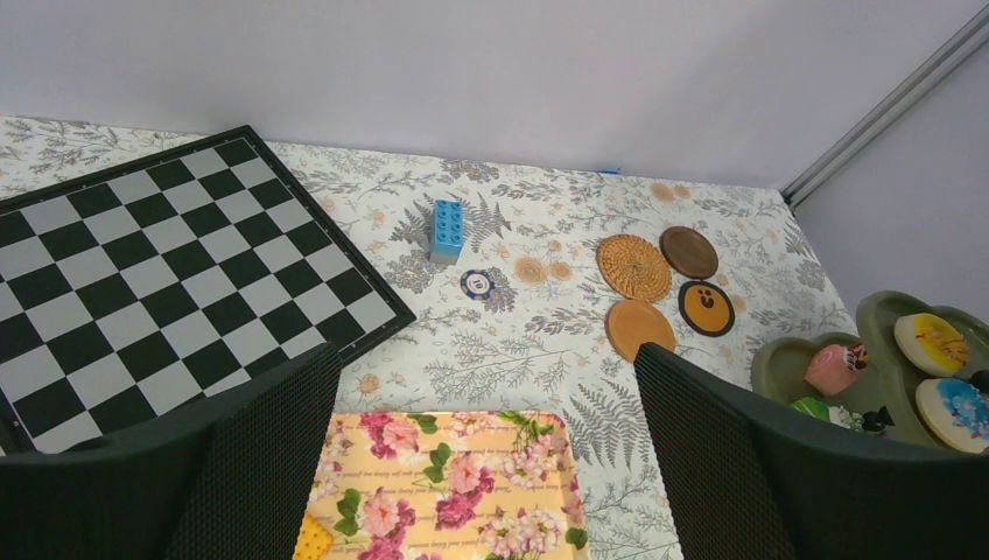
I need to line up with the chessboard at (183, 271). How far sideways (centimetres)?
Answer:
It comes to 29.4 centimetres left.
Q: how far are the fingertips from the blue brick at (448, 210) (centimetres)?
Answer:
44.3 centimetres.
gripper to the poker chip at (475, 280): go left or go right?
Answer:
Going by the photo, left.
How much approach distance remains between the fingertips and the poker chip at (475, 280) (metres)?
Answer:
The poker chip at (475, 280) is 0.297 metres ahead.
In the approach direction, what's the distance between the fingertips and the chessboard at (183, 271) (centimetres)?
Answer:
That'd be 23.0 centimetres.
